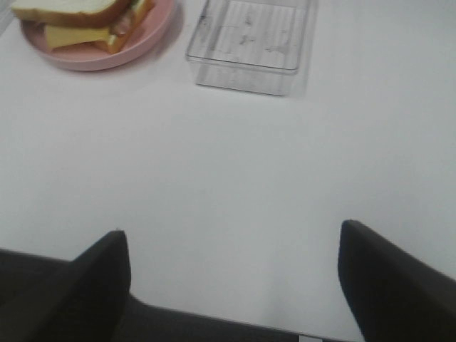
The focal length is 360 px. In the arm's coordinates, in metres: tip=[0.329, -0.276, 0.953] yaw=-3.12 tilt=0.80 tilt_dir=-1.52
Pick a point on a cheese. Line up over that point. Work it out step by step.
Cheese: pixel (59, 35)
Where the gripper would land: (227, 297)
Gap right in the image ≈ -0.217 m
Gap up in the image ≈ 0.316 m
Image right, in the arm's axes = (cos(yaw), sin(yaw)) = (cos(-3.12), sin(-3.12)) = (-1.000, -0.022)
Image up, in the arm's axes = (-sin(yaw), cos(yaw)) = (0.022, -1.000)
Move = gap right × image right + gap up × image up = -0.217 × (-1.000, -0.022) + 0.316 × (0.022, -1.000) = (0.224, -0.311) m
Target = tip + move = (0.329, -0.276) + (0.224, -0.311) = (0.553, -0.587) m
Distance to move = √(0.224² + (-0.311)²) = 0.383 m
Lined up before moving (within 0.02 m)? 0.383 ≥ 0.02, so no
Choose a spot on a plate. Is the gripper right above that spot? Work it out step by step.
Plate: pixel (81, 57)
Where the gripper would land: (227, 297)
Gap right in the image ≈ -0.193 m
Gap up in the image ≈ 0.297 m
Image right, in the arm's axes = (cos(yaw), sin(yaw)) = (cos(-3.12), sin(-3.12)) = (-1.000, -0.022)
Image up, in the arm's axes = (-sin(yaw), cos(yaw)) = (0.022, -1.000)
Move = gap right × image right + gap up × image up = -0.193 × (-1.000, -0.022) + 0.297 × (0.022, -1.000) = (0.200, -0.293) m
Target = tip + move = (0.329, -0.276) + (0.200, -0.293) = (0.529, -0.569) m
Distance to move = √(0.200² + (-0.293)²) = 0.355 m
Lined up (within 0.02 m)? 0.355 ≥ 0.02, so no
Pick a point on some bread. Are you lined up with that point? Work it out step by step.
Bread: pixel (80, 13)
Where the gripper would land: (227, 297)
Gap right in the image ≈ -0.181 m
Gap up in the image ≈ 0.324 m
Image right, in the arm's axes = (cos(yaw), sin(yaw)) = (cos(-3.12), sin(-3.12)) = (-1.000, -0.022)
Image up, in the arm's axes = (-sin(yaw), cos(yaw)) = (0.022, -1.000)
Move = gap right × image right + gap up × image up = -0.181 × (-1.000, -0.022) + 0.324 × (0.022, -1.000) = (0.188, -0.320) m
Target = tip + move = (0.329, -0.276) + (0.188, -0.320) = (0.517, -0.596) m
Distance to move = √(0.188² + (-0.320)²) = 0.371 m
Lined up (within 0.02 m)? 0.371 ≥ 0.02, so no
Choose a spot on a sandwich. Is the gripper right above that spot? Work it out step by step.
Sandwich: pixel (105, 24)
Where the gripper would land: (227, 297)
Gap right in the image ≈ -0.156 m
Gap up in the image ≈ 0.325 m
Image right, in the arm's axes = (cos(yaw), sin(yaw)) = (cos(-3.12), sin(-3.12)) = (-1.000, -0.022)
Image up, in the arm's axes = (-sin(yaw), cos(yaw)) = (0.022, -1.000)
Move = gap right × image right + gap up × image up = -0.156 × (-1.000, -0.022) + 0.325 × (0.022, -1.000) = (0.163, -0.322) m
Target = tip + move = (0.329, -0.276) + (0.163, -0.322) = (0.492, -0.598) m
Distance to move = √(0.163² + (-0.322)²) = 0.361 m
Lined up (within 0.02 m)? 0.361 ≥ 0.02, so no
